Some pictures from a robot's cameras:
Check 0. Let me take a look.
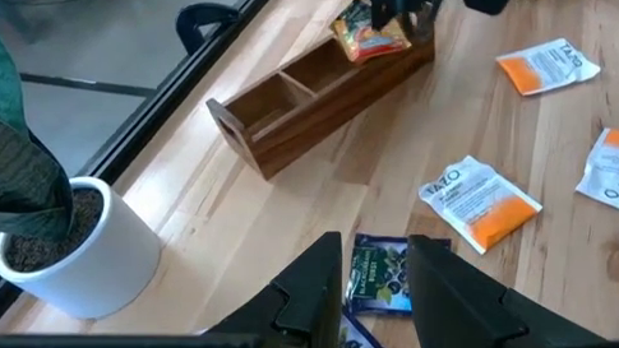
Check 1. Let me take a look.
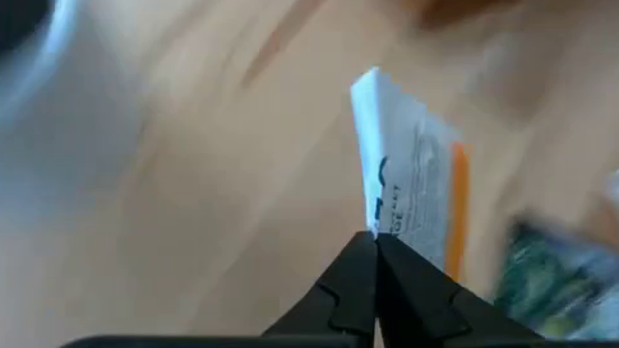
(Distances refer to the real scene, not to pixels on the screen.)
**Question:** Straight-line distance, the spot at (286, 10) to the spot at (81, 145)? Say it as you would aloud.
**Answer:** One hundred twenty-five millimetres

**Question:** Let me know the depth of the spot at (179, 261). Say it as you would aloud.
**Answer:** One hundred seventy-five millimetres

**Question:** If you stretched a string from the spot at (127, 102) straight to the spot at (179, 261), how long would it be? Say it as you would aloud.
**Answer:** Seventy-three millimetres

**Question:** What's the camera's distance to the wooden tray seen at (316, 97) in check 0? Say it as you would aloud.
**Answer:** Three hundred ninety-three millimetres

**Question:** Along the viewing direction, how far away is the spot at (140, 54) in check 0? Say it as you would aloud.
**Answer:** Two thousand six hundred twenty-six millimetres

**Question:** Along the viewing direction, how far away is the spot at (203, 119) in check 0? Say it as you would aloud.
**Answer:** Five hundred four millimetres

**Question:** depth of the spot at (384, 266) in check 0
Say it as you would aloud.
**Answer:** Three hundred thirteen millimetres

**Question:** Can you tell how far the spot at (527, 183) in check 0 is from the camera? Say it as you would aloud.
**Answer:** Three hundred thirty-two millimetres

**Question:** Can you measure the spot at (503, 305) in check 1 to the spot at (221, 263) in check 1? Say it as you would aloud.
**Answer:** One hundred twenty-six millimetres

